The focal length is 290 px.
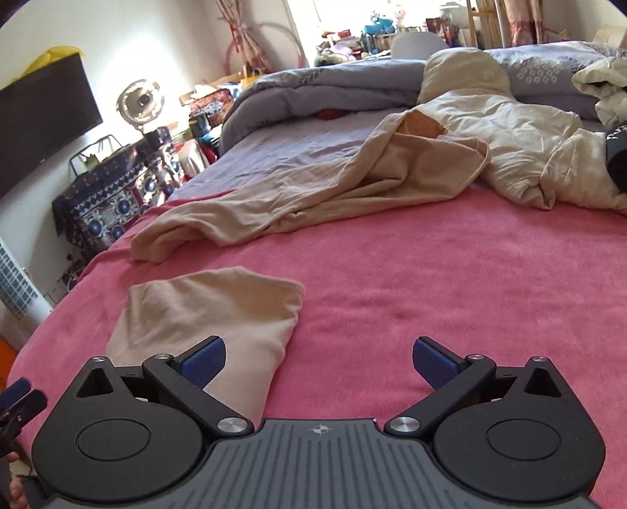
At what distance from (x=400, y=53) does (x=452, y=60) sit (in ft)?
2.817

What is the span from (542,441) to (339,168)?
1.503ft

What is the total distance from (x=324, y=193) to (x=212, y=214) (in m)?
0.166

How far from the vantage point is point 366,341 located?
9.14 inches

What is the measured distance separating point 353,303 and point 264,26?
8.425 feet

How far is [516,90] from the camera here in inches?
22.98

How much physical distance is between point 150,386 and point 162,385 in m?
0.011

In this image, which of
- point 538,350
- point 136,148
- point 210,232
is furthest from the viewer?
point 136,148

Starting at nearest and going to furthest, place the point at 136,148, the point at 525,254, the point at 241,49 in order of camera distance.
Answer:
the point at 525,254
the point at 136,148
the point at 241,49

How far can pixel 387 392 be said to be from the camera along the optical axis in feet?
0.629

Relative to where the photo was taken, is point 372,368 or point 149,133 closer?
point 372,368

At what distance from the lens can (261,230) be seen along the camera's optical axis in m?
0.387

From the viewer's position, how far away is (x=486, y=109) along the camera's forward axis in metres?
0.492

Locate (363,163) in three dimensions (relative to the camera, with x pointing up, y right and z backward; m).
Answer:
(0.152, 0.060, -0.395)

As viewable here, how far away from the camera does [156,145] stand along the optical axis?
1.310 metres

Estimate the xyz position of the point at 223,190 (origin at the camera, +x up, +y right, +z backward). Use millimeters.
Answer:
(171, -209, -595)

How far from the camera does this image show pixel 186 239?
15.88 inches

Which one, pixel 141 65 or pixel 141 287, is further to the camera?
pixel 141 65

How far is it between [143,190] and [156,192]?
86 mm

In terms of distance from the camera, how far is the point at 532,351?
180 mm

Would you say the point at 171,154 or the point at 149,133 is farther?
the point at 171,154

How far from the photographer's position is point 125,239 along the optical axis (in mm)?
504

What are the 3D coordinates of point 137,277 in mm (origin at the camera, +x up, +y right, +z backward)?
(-11, -289, -400)
